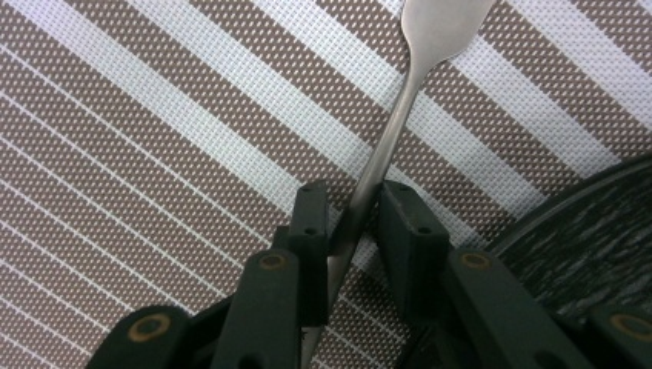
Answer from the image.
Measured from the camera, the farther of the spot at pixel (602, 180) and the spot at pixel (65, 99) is the spot at pixel (65, 99).
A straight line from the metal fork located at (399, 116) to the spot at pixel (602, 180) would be 5.4 centimetres long.
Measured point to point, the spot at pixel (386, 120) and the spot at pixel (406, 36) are 2.5 centimetres apart.
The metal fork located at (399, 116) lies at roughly 10.0 centimetres from the camera.
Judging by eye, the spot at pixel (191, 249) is 11.5 centimetres from the camera.
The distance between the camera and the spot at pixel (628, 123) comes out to 10.3 centimetres.
